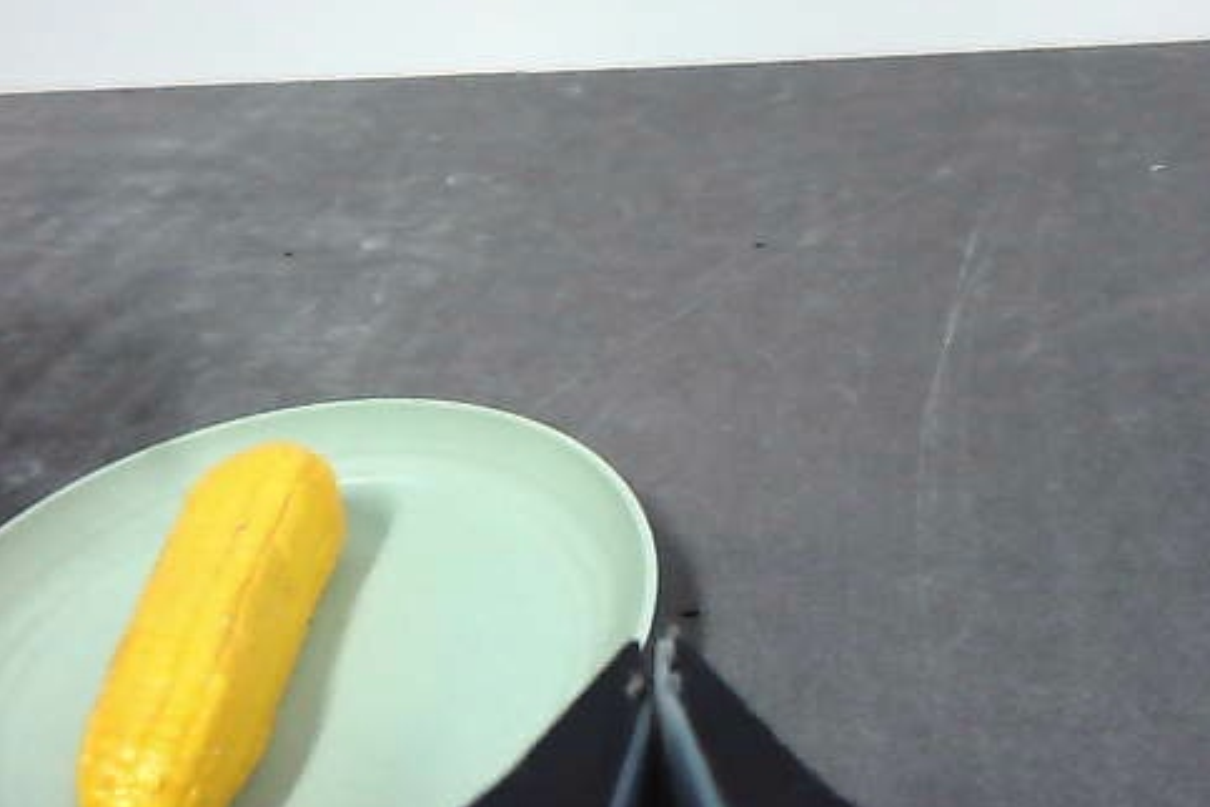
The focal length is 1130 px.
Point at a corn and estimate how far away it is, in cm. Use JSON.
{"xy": [181, 718], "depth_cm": 24.9}
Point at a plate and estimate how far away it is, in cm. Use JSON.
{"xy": [494, 577], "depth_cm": 32.7}
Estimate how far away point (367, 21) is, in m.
0.78
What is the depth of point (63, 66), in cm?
82.5
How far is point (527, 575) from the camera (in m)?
0.33
